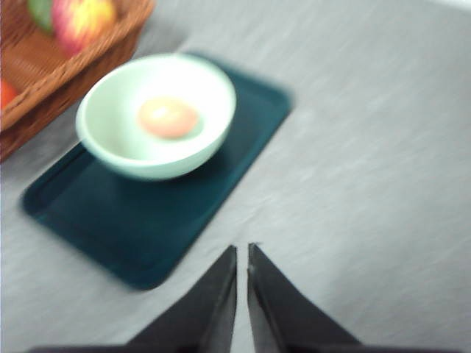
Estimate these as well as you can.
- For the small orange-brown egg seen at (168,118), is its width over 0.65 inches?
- Yes
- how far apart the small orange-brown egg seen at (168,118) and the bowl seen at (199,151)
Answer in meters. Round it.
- 0.06 meters
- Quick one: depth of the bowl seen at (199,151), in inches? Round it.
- 11 inches
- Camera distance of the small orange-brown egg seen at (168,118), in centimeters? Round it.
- 32 centimeters
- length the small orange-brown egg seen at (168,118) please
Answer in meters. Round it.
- 0.06 meters
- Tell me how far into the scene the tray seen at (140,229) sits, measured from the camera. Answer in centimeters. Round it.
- 29 centimeters
